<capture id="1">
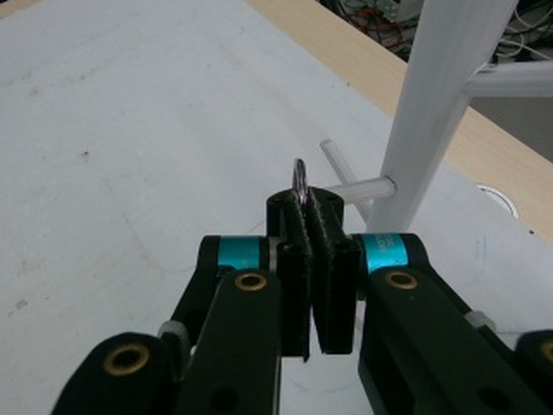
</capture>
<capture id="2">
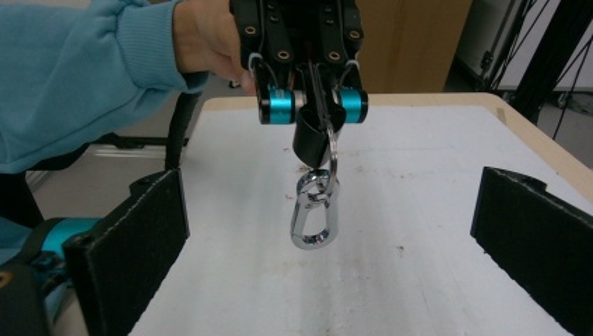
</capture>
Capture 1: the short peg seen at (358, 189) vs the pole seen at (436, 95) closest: pole
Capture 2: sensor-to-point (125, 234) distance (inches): 2.4
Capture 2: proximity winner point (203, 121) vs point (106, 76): point (106, 76)
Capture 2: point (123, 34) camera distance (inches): 10.2
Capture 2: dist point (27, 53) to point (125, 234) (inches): 11.9
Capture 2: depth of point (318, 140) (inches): 4.7
